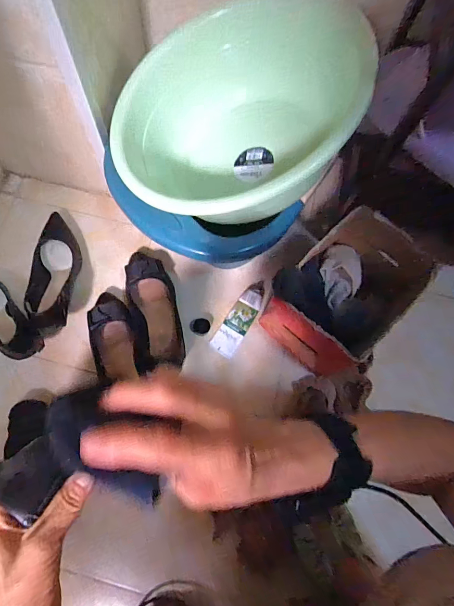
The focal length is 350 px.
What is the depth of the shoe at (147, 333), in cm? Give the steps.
Edge pixels: (139, 250), (156, 368)
Real size across the view ≈ 21.4 cm
Size in pixels = √((156 − 139)² + (368 − 250)²) = 119 px
Depth = focal length × real size ÷ size in pixels = 350 × 21.4 ÷ 119 = 62.9 cm
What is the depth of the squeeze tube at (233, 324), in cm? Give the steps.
Edge pixels: (262, 283), (217, 352)
Real size across the view ≈ 15.1 cm
Size in pixels = √((262 − 217)² + (352 − 283)²) = 82 px
Depth = focal length × real size ÷ size in pixels = 350 × 15.1 ÷ 82 = 64.5 cm
